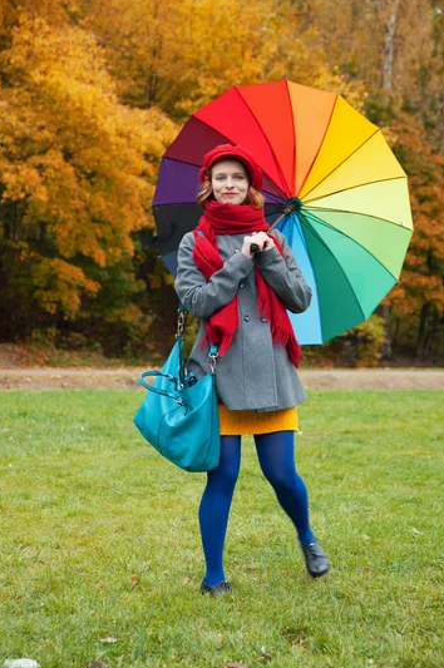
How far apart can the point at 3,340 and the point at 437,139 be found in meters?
15.4

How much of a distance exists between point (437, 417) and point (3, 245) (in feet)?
51.2

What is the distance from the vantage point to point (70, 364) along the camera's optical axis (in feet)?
68.7

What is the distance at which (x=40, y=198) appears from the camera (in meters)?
15.3

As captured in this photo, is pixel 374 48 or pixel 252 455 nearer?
pixel 252 455

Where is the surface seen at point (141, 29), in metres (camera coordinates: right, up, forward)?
(-2.16, 8.12, 21.11)

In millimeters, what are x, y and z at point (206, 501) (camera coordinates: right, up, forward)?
(-76, -811, 3831)

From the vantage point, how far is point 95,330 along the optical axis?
981 inches

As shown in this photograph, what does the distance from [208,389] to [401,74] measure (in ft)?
82.5

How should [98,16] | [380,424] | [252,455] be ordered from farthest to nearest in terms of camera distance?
[98,16], [380,424], [252,455]

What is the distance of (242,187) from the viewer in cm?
379

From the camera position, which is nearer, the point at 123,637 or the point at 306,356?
the point at 123,637

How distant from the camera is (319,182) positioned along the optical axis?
4.29 meters

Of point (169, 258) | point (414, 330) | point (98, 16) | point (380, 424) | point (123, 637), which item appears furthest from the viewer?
point (414, 330)

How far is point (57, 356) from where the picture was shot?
21.3 meters

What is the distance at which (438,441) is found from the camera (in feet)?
29.0

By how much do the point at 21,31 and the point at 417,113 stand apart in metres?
15.4

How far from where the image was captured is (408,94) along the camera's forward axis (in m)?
26.3

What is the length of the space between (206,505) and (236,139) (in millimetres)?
1929

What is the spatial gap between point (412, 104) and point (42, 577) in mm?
24908

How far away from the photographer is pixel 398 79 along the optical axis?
26.2 metres

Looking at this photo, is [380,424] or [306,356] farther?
[306,356]

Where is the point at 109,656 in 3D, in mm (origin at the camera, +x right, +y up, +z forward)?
(-440, -1263, 3114)
